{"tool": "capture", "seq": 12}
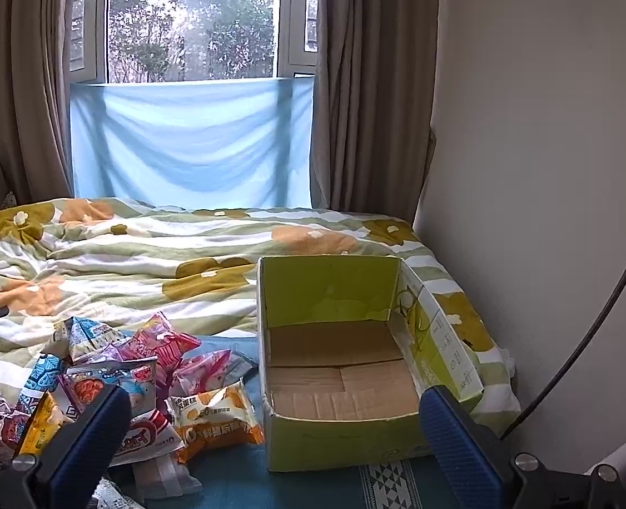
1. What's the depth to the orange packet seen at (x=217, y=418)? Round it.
Its depth is about 33 centimeters.
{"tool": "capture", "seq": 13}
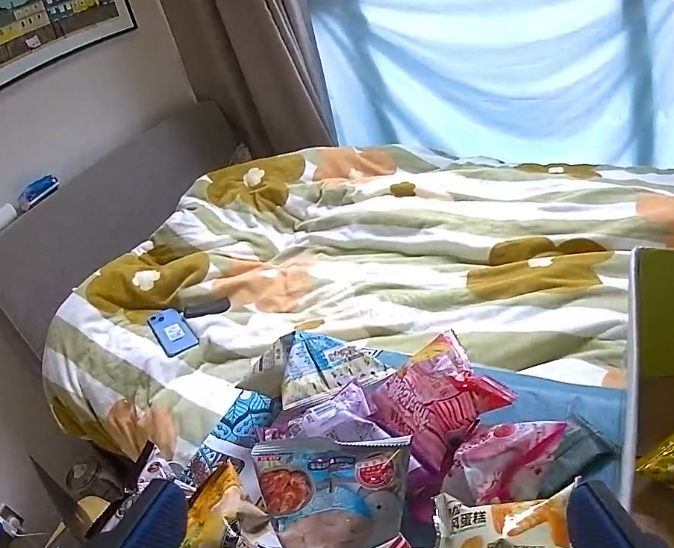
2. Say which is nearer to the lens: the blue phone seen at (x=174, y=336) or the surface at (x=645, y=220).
The surface at (x=645, y=220) is nearer the lens.
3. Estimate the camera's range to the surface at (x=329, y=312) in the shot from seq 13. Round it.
That's 84 centimeters.
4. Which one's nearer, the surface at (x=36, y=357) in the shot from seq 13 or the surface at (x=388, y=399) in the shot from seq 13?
Pretty sure it's the surface at (x=388, y=399) in the shot from seq 13.
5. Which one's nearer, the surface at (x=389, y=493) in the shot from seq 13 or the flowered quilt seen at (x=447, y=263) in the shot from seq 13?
That would be the surface at (x=389, y=493) in the shot from seq 13.
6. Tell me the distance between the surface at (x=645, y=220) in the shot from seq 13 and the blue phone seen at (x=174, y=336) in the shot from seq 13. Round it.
Roughly 98 centimeters in a straight line.
